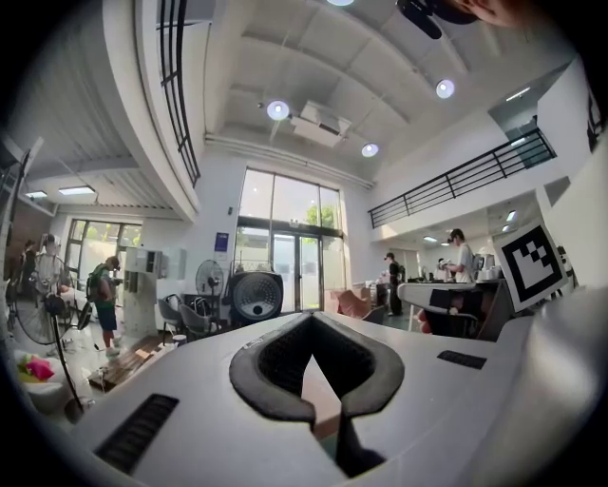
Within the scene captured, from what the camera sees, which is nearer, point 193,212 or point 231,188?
point 193,212

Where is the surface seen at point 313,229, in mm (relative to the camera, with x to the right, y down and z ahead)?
(131, -422, 4545)

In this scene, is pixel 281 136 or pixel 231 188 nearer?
pixel 231 188

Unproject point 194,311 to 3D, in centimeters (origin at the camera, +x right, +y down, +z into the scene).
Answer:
(-135.2, 80.9, 134.7)

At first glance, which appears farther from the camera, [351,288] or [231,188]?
[351,288]

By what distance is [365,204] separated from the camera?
5.523 m

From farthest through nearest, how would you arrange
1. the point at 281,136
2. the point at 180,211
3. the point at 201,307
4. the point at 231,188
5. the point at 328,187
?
the point at 328,187, the point at 281,136, the point at 231,188, the point at 180,211, the point at 201,307

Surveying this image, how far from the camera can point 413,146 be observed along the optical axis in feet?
11.966

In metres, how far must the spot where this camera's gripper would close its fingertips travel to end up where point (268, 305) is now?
0.644

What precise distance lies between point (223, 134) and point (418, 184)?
6138 mm

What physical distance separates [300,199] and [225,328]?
4104 millimetres

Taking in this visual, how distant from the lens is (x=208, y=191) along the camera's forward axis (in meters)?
3.116

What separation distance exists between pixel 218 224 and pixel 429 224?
5.562 metres

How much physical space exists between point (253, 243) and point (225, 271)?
1022 millimetres

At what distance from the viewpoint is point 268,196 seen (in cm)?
409.3

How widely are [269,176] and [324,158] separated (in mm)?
2139

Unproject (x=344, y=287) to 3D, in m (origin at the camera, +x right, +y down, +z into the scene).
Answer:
(1.190, 1.503, 4.660)

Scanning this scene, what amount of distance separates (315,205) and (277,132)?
2.822 m

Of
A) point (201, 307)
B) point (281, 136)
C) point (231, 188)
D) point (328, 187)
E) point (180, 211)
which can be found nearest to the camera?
point (201, 307)

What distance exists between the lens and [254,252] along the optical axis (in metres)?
3.607

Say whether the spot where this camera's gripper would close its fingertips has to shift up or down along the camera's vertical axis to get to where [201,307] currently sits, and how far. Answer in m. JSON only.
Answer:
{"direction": "down", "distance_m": 0.763}

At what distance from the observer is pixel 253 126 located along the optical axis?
3719 mm

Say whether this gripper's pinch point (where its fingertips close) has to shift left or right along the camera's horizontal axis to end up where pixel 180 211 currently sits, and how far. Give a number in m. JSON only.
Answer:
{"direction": "left", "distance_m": 2.500}

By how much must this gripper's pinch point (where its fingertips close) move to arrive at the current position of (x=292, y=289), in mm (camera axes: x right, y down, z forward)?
(-471, 1238, 3761)

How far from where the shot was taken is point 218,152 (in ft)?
11.020

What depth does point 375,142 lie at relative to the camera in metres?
4.392

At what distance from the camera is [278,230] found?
4.044 m
